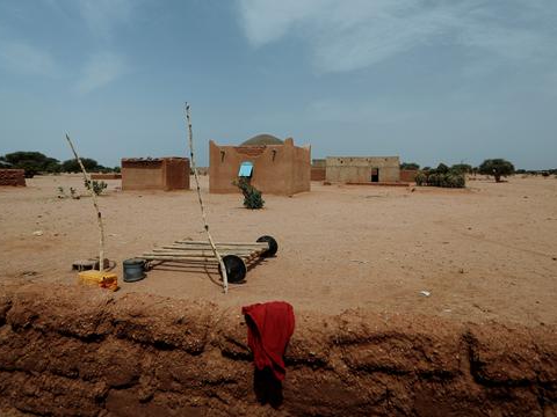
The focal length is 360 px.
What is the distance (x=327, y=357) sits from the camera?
2.28m

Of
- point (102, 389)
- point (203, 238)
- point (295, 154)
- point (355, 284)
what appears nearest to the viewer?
point (102, 389)

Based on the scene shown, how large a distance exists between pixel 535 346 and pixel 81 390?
3.04 metres

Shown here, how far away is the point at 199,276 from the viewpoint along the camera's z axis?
526 centimetres

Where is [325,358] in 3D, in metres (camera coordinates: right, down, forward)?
(0.30, 0.96, 2.27)

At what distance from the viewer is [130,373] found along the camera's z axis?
8.46ft

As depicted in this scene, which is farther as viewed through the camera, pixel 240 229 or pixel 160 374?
pixel 240 229

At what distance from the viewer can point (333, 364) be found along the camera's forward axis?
2.27 m

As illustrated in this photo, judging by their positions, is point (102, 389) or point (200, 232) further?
point (200, 232)

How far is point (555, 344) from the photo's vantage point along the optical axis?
6.59ft

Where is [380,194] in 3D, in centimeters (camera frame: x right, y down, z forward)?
(593, -84, 2080)

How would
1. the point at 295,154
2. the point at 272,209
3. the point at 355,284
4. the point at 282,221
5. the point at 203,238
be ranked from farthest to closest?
the point at 295,154, the point at 272,209, the point at 282,221, the point at 203,238, the point at 355,284

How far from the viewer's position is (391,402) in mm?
2209

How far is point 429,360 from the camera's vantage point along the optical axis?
215cm

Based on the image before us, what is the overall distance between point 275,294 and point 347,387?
2182 millimetres

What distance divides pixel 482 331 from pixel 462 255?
4.63 m

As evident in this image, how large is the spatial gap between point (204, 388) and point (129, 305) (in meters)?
0.81

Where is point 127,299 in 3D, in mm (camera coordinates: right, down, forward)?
(-1142, 688, 2718)

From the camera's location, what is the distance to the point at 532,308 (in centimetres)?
384

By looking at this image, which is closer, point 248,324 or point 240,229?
point 248,324

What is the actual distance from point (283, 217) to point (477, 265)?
646 cm

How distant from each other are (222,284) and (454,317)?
9.27 ft

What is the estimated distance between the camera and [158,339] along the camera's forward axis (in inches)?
99.3
